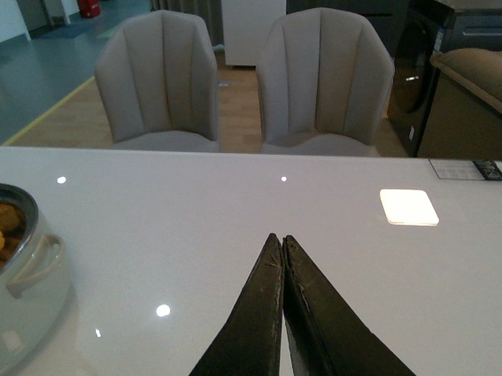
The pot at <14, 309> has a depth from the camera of 37.0 centimeters.
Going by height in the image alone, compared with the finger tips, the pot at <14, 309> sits lower.
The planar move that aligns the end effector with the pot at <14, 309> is 26.0 centimeters left and 24.6 centimeters down.
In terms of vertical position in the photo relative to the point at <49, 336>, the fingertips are further up.
